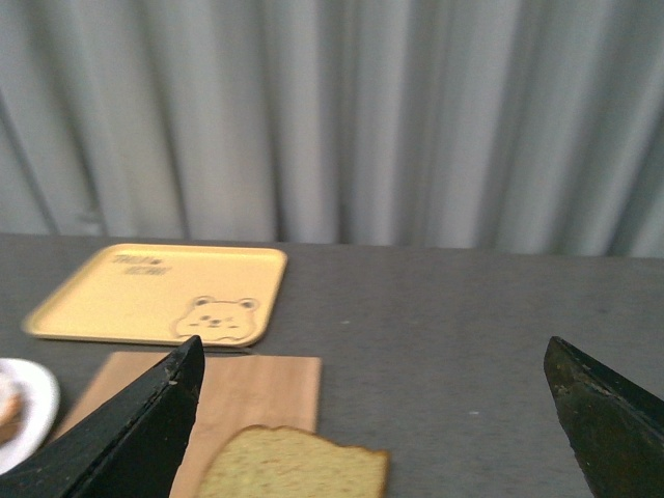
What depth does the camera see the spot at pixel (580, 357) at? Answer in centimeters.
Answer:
8.9 centimeters.
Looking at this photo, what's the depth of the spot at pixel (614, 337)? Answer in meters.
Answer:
0.519 meters.
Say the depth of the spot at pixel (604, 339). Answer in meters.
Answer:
0.515 meters.
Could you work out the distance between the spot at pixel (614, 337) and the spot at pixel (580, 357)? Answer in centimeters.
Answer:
53.4 centimeters.
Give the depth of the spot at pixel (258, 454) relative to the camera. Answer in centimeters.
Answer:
34.9 centimeters.
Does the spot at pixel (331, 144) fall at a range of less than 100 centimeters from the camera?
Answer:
Yes.
